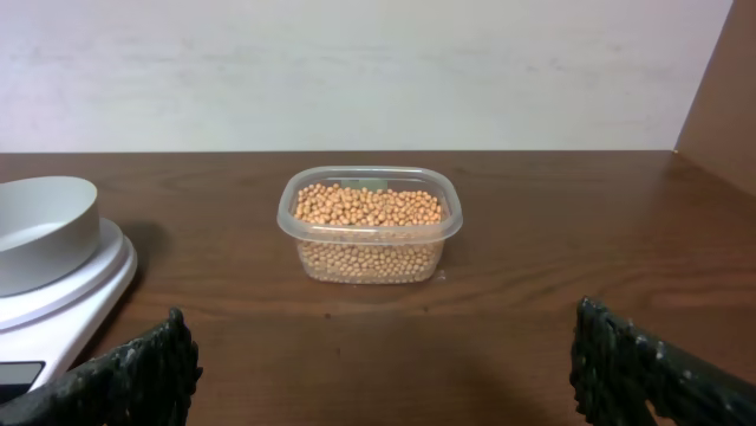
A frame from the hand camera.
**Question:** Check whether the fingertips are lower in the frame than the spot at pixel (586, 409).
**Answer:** No

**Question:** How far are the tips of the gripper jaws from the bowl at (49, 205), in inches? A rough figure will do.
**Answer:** 14 in

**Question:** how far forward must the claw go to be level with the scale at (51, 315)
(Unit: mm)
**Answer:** 146 mm

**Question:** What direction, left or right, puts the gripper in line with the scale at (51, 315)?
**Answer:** Left

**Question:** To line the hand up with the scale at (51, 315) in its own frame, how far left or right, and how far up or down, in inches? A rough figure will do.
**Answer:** 9 in left / 4 in down

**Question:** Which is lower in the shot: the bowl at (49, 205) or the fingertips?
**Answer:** The fingertips

